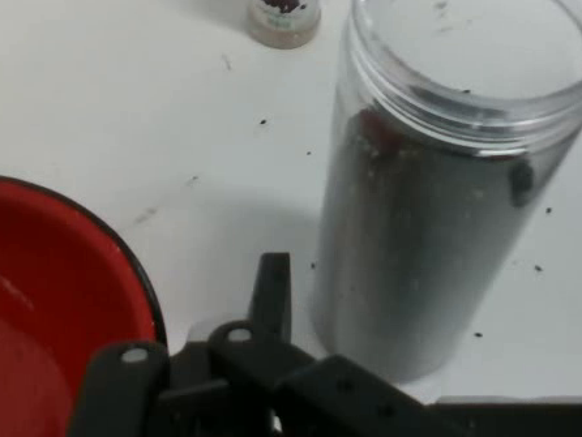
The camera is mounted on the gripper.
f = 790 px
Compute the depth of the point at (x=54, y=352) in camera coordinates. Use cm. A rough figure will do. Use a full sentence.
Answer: The point at (x=54, y=352) is at a depth of 31 centimetres.
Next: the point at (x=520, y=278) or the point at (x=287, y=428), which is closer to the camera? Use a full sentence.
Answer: Between the point at (x=520, y=278) and the point at (x=287, y=428), the one more in the foreground is the point at (x=287, y=428).
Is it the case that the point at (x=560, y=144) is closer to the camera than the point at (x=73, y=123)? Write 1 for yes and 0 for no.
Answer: 1
